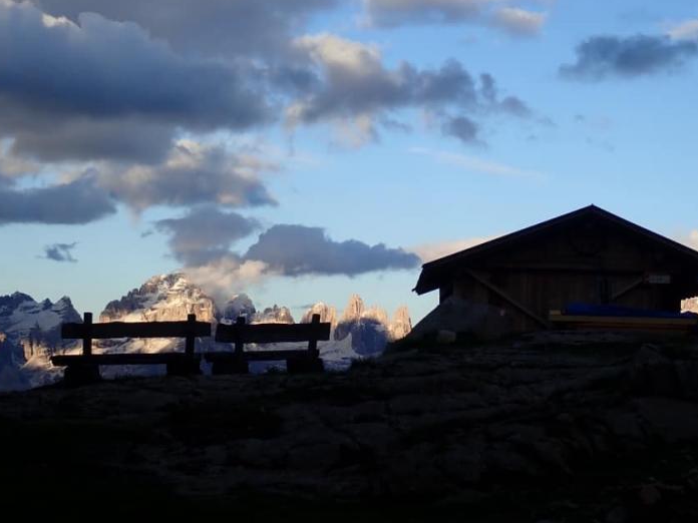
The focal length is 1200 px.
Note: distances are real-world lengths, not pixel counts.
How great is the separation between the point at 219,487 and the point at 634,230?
85.0 feet

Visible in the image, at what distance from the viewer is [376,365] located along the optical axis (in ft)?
90.6

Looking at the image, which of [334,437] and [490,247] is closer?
[334,437]

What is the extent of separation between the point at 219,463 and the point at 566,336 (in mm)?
14318

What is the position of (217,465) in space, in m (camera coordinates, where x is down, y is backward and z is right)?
(3.23, -18.98, -2.09)

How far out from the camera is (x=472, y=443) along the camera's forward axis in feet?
60.2

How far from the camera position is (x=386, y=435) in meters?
20.0

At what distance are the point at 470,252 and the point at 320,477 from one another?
2172cm

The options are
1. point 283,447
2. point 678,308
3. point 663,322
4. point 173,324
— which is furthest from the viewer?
point 678,308

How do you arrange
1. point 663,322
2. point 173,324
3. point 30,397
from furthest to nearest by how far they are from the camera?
point 663,322, point 173,324, point 30,397

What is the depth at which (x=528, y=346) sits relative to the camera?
29535 millimetres

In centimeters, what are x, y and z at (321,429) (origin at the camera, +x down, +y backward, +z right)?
(287, -2047, -47)

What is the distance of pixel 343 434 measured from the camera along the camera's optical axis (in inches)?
790

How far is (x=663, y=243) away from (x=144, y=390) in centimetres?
2191

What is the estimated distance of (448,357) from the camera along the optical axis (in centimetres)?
2791

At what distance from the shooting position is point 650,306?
40.8 metres

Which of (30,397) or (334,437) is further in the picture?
(30,397)

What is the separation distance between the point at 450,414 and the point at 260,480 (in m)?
4.54

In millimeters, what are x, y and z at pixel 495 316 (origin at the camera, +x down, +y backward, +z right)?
(1767, -38674, 4750)

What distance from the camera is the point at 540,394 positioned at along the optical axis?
2273 centimetres

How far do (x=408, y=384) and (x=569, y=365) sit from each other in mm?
4307

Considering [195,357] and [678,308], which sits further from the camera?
[678,308]

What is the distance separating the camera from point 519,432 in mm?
18597
